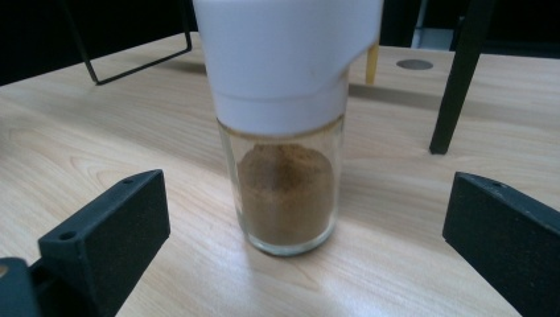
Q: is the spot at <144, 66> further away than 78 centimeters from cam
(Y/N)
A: N
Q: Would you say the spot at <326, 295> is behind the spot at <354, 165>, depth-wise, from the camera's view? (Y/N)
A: N
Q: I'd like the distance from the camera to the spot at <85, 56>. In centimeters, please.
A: The distance from the camera to the spot at <85, 56> is 39.4 centimeters.
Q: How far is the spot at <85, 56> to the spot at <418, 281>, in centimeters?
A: The distance from the spot at <85, 56> to the spot at <418, 281> is 46.8 centimeters.
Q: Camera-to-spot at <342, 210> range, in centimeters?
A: In this image, the depth of the spot at <342, 210> is roughly 18.8 centimeters.
